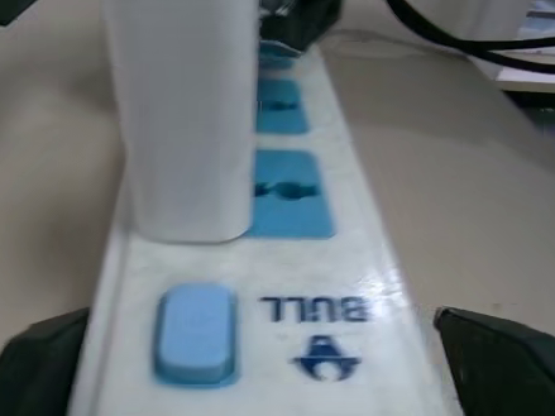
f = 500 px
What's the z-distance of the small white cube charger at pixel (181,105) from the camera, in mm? 82mm, roughly.
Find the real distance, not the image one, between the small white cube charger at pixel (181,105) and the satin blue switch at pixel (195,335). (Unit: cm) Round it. Close to 4cm.
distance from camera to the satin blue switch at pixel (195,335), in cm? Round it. Roughly 8cm from the viewpoint.
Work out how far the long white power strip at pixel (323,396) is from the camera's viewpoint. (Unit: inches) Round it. Roughly 3in.
